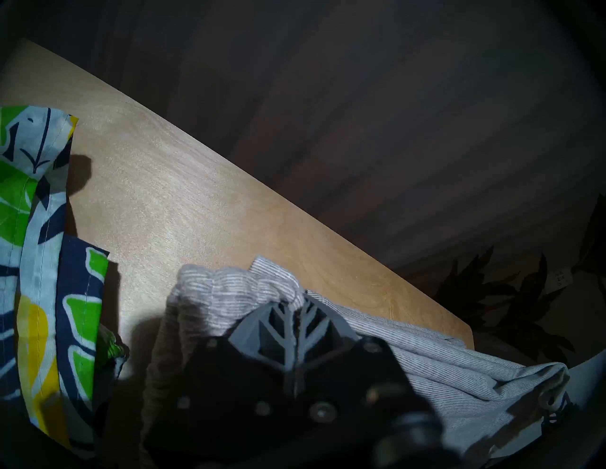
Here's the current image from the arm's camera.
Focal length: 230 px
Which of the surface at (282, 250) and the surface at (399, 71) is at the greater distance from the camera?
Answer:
the surface at (399, 71)
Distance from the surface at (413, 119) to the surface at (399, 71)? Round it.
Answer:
15 centimetres
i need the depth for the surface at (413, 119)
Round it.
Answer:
63 centimetres
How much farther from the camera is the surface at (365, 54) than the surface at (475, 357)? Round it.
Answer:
36 centimetres
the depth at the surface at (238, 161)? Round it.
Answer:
89 centimetres
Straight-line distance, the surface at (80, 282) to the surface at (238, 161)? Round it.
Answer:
86 centimetres
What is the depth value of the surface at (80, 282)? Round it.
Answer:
9 centimetres
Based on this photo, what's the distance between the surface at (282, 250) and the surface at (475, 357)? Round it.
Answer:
21 centimetres
